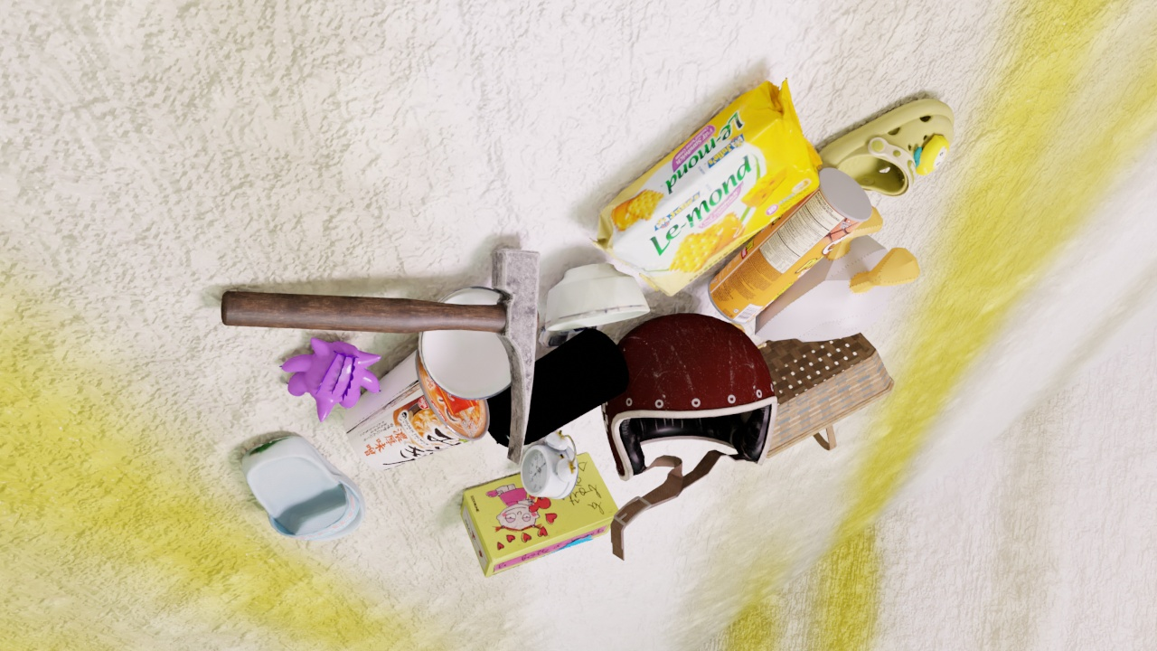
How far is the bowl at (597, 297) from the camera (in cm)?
91.9
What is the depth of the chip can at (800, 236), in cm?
99.5
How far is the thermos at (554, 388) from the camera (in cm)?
101.5
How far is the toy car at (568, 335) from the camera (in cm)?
101.0
